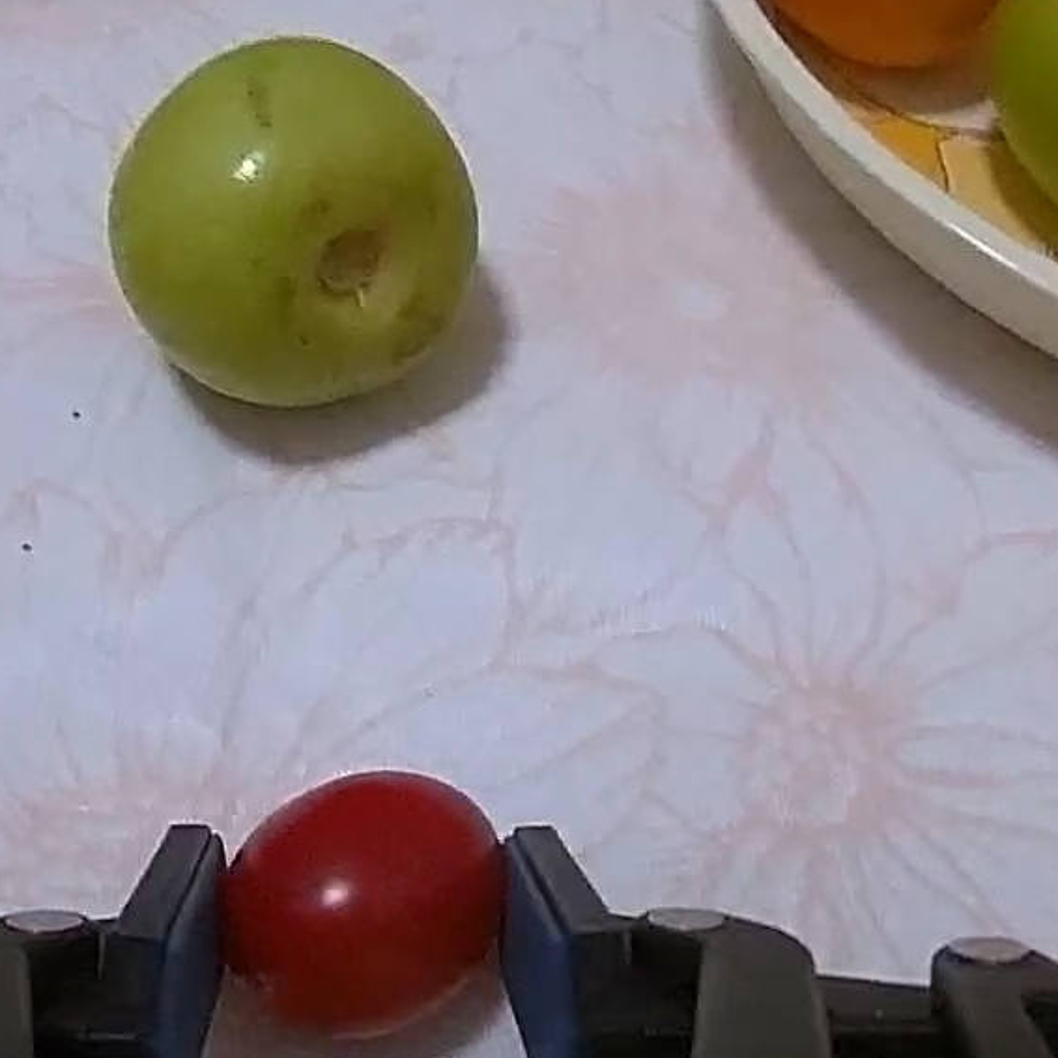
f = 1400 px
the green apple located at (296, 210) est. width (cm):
5
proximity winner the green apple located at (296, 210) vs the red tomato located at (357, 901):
red tomato
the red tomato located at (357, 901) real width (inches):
1
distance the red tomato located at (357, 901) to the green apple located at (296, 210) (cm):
9
